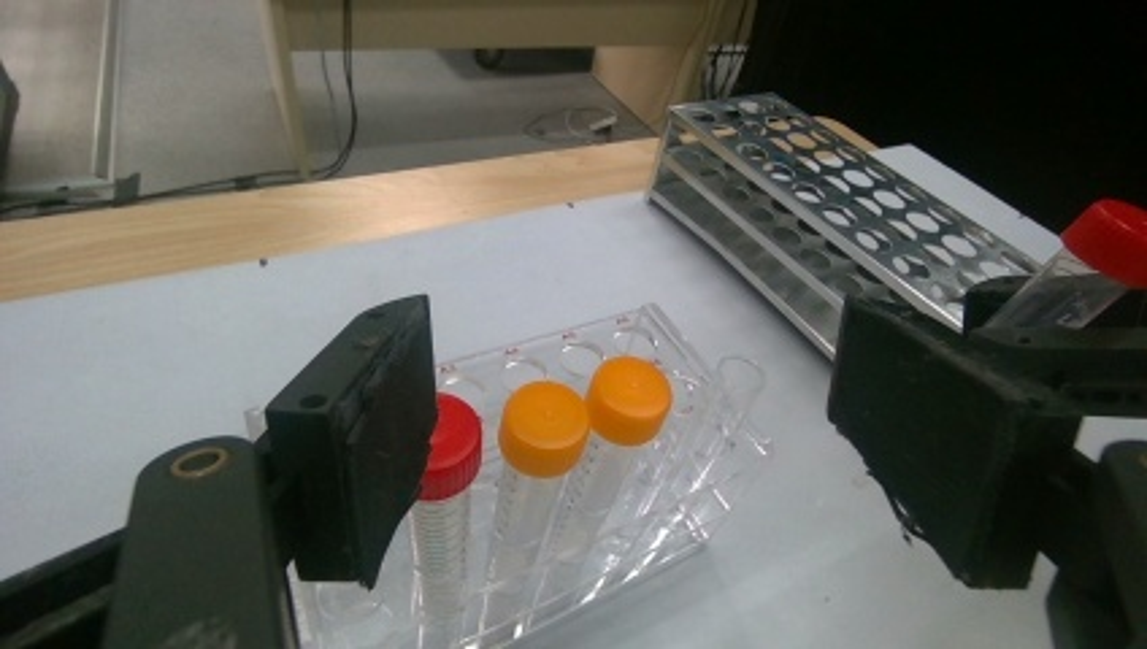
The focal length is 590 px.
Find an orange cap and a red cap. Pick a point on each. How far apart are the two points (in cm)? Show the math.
Orange cap: pixel (542, 434), depth ≈ 13.2 cm
Red cap: pixel (1105, 236), depth ≈ 13.2 cm
Difference across the image ≈ 13.5 cm
Depth difference = 13.2 - 13.2 = 0.0 cm
Total distance = √(difference across the image² + depth difference²) = √(13.5² + 0.0²) = 13.5 cm
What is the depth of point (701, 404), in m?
0.211
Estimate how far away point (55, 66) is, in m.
1.780
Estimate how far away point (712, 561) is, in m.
0.246
